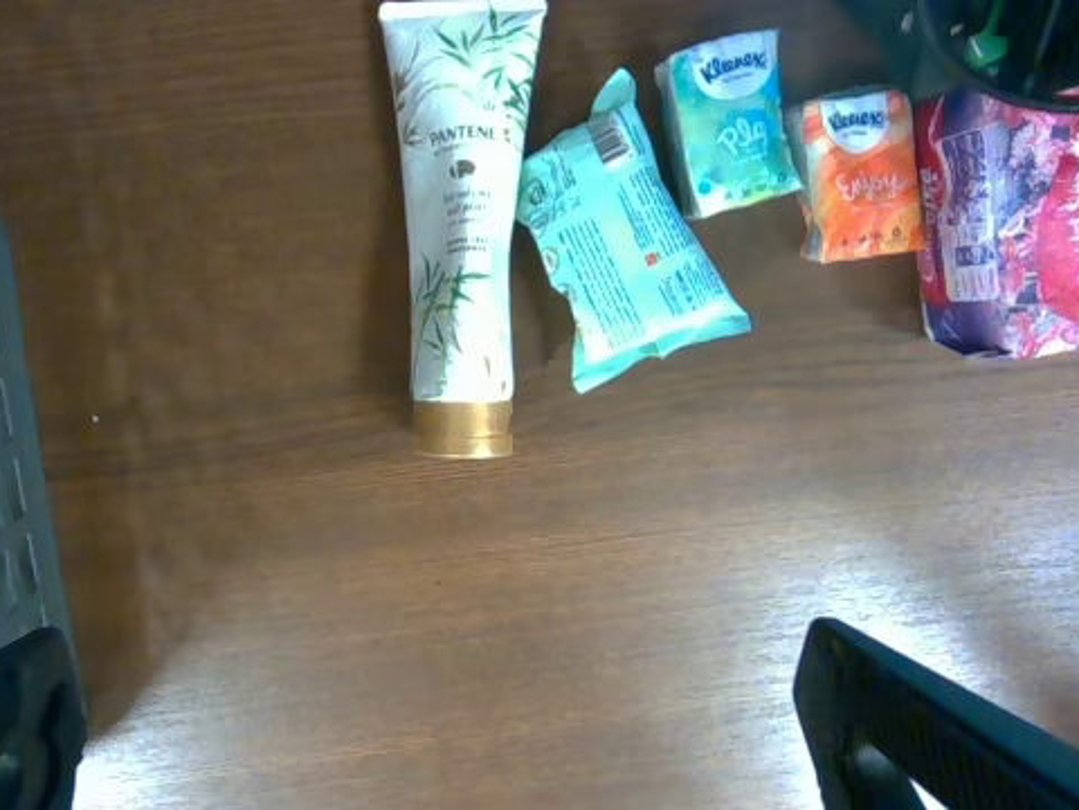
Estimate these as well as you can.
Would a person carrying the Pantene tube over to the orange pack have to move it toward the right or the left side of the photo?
right
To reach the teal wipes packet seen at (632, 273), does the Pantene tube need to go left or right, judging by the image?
right
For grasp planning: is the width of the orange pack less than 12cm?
yes
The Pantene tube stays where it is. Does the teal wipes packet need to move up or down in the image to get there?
up
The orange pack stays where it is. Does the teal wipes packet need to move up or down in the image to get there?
up
